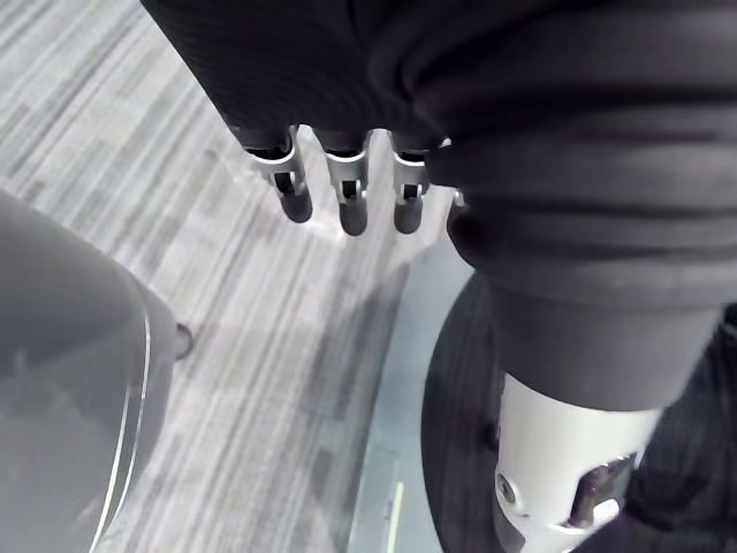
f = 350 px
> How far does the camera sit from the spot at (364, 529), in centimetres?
approximately 54.3 cm
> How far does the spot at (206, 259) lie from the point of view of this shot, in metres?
approximately 0.557 m
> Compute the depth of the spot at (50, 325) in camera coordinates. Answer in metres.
approximately 0.153 m
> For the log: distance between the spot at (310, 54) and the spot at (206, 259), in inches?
approximately 21.9 in
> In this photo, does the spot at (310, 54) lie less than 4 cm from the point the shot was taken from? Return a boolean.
false
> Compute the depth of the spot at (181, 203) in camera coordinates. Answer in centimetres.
approximately 55.8 cm
